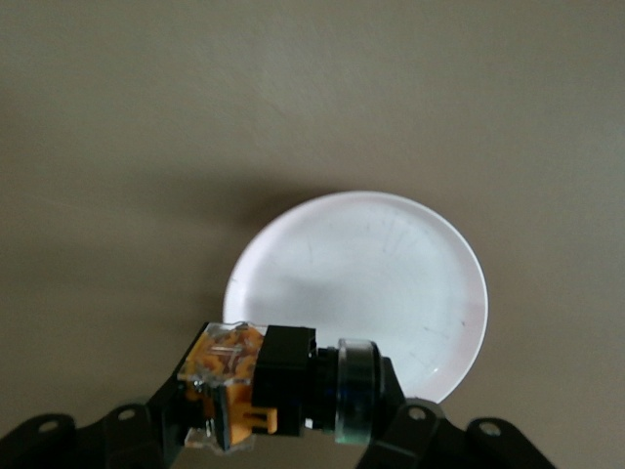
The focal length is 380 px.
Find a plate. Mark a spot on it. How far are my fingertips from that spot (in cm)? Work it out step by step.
Where the fingertips would meet: at (289, 373), depth ≈ 16.4 cm
Plate: at (369, 266), depth ≈ 27.3 cm
Ahead = object depth - fingertip depth = 27.3 - 16.4 = 10.9 cm
Right of the fingertips ≈ 5.0 cm
Down from the fingertips ≈ -3.8 cm
Distance = √(ahead² + right² + down²) = √(10.9² + 5.0² + (-3.8)²) = 12.6 cm
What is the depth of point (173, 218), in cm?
26.0
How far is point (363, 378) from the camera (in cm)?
12.2
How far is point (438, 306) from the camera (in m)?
0.282
